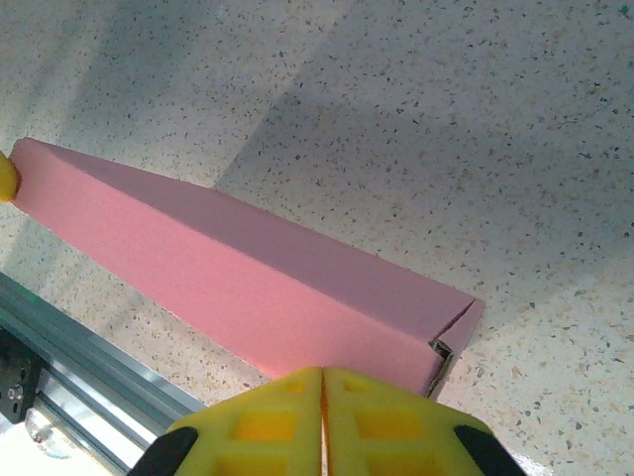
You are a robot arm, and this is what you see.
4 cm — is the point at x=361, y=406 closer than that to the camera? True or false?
False
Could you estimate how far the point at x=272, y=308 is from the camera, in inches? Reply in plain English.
Relative to the camera, the point at x=272, y=308 sits at a depth of 4.1 in.
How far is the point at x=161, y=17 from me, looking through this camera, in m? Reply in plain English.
Relative to the camera, the point at x=161, y=17 sits at a depth of 0.320 m.
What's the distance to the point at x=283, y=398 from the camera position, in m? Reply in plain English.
Along the camera's viewing axis, the point at x=283, y=398 is 0.073 m out.
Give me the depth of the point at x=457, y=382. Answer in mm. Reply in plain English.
The estimated depth of the point at x=457, y=382 from the camera is 205 mm.
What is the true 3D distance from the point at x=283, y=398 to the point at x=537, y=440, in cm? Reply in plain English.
The distance of the point at x=283, y=398 from the point at x=537, y=440 is about 17.4 cm.
